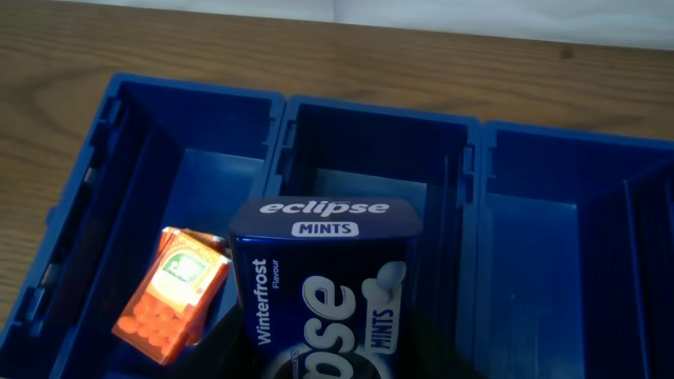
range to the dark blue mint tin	66 millimeters.
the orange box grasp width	38 millimeters.
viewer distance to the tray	225 millimeters.
